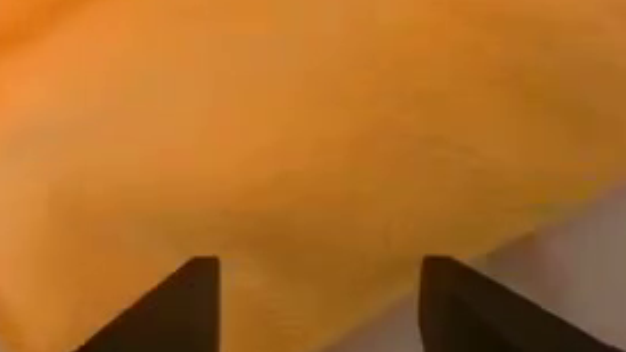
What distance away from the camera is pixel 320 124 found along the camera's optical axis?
13.2 centimetres

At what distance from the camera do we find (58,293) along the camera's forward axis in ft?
0.477

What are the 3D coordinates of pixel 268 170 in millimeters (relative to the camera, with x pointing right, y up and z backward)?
(-8, 1, -133)

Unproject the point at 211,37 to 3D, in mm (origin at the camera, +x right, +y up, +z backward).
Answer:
(-19, 26, -139)

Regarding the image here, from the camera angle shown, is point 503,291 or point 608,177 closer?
point 503,291

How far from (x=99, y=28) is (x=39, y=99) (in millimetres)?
19

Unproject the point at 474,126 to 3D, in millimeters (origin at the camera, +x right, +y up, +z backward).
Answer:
(27, 8, -129)

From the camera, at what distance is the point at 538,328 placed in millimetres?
83

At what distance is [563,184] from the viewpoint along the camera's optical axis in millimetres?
128

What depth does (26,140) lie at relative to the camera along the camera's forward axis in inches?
5.80

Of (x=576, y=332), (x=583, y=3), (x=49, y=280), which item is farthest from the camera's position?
(x=49, y=280)

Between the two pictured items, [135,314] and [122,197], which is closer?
[135,314]

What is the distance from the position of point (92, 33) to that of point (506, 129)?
8.1cm

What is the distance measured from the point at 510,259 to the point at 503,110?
29 mm

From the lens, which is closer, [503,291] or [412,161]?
[503,291]

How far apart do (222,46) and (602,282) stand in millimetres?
80

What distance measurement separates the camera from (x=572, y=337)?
8.1 centimetres

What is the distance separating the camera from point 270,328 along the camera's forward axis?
13.6cm

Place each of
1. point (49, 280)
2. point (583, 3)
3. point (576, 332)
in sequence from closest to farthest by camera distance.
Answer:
point (576, 332), point (583, 3), point (49, 280)

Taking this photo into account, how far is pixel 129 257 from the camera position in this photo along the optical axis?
0.141 metres

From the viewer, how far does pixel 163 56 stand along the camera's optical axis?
14.1cm

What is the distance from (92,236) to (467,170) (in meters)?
0.072

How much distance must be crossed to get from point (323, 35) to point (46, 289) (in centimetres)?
7.4
